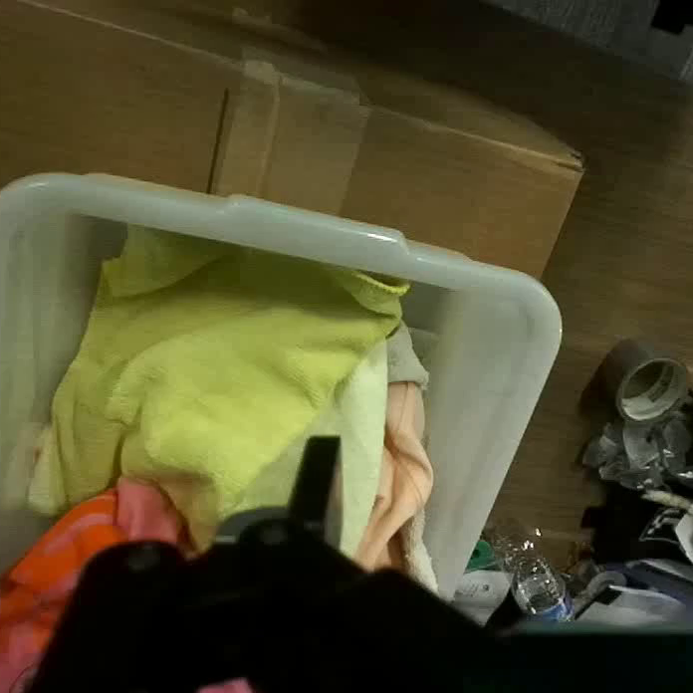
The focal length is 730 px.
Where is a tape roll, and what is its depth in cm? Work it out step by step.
Position in the image: (644, 376)
Edges: (603, 365), (678, 404)
Size in pixels = √((678 − 603)² + (404 − 365)²) = 85 px
Real size ≈ 10.1 cm
Distance = focal length × real size / size in pixels = 730 × 10.1 / 85 = 86.7 cm
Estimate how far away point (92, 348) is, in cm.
40.9
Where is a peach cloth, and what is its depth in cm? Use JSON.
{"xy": [396, 504], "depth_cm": 40.7}
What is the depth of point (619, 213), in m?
0.749
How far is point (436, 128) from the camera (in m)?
0.401
